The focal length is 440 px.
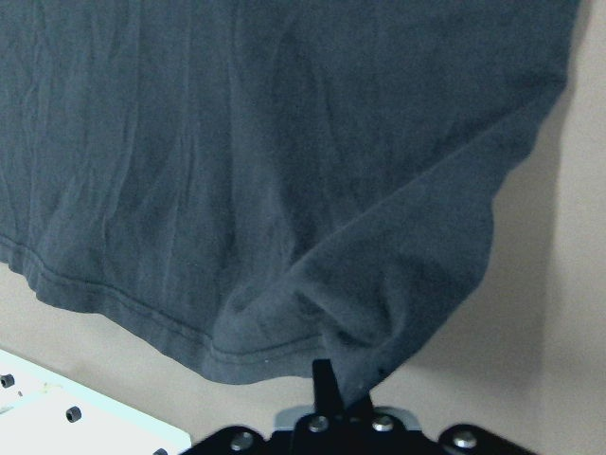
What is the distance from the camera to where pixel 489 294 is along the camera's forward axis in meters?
0.16

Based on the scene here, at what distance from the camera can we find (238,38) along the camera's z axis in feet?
0.61

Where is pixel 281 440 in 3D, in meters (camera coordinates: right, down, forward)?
(-0.005, 0.051, 0.105)

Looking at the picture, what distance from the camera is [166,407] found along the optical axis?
26.4 centimetres

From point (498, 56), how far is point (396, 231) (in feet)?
0.23

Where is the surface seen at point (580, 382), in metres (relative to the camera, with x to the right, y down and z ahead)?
(0.098, 0.055, 0.154)

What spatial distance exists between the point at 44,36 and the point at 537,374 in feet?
0.96

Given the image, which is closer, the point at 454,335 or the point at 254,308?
the point at 454,335

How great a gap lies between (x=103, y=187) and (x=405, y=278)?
0.568 feet

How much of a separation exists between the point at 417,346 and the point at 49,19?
25.4cm

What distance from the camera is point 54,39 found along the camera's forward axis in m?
0.24

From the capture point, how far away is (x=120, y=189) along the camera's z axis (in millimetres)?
235

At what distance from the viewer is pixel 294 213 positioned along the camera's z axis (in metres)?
0.19

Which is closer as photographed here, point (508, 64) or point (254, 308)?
point (508, 64)

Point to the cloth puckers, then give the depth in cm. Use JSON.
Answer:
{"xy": [321, 321], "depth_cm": 17.4}

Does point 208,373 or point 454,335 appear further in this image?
point 208,373

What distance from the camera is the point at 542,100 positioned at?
14.5 centimetres

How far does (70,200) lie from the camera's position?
0.25 meters
